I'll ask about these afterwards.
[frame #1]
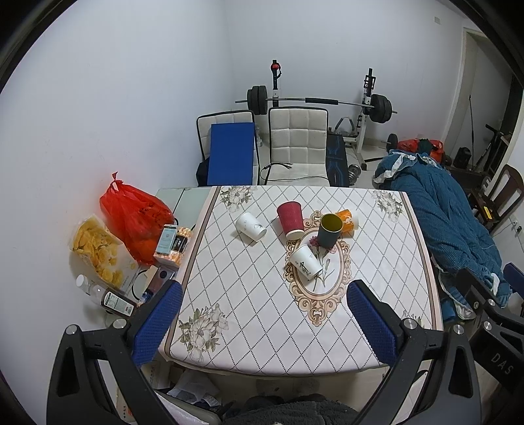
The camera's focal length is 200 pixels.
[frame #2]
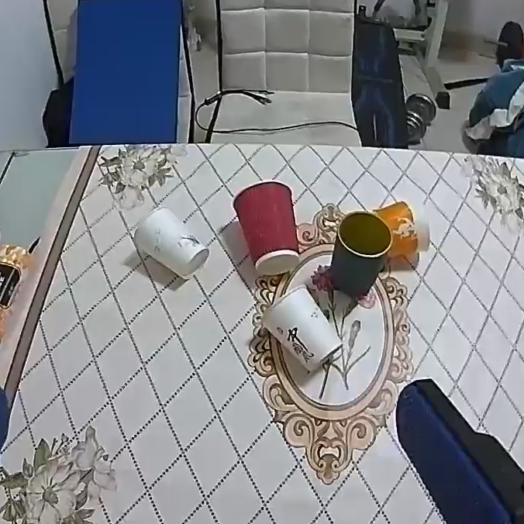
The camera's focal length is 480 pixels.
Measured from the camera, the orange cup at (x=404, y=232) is 59.7 cm away.
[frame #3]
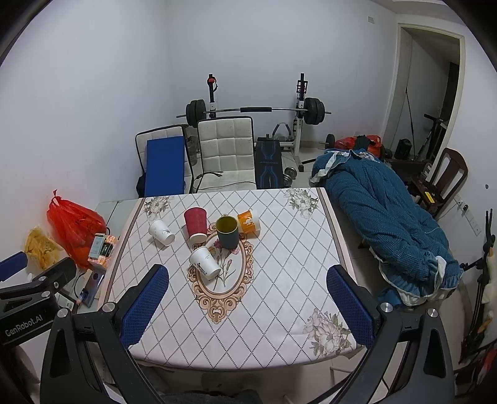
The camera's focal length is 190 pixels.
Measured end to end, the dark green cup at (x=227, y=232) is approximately 11.8 cm.
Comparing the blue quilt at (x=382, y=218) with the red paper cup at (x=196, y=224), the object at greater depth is the blue quilt.
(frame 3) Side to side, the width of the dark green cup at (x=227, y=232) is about 6.6 cm.
